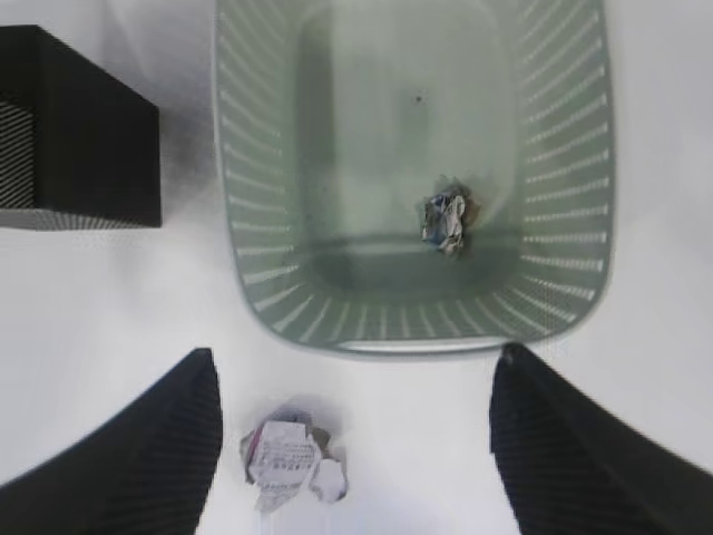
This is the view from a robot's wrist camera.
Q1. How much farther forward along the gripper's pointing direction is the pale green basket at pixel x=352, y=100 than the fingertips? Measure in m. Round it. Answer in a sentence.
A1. Projected onto the approach axis, the distance from the fingertips to the pale green basket at pixel x=352, y=100 comes to 0.21 metres.

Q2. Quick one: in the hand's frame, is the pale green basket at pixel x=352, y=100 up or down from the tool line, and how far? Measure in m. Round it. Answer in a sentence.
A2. The gripper's vertical error to the pale green basket at pixel x=352, y=100, expressed in its own frame, is 0.02 metres up.

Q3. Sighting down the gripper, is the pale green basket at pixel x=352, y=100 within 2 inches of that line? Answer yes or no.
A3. Yes.

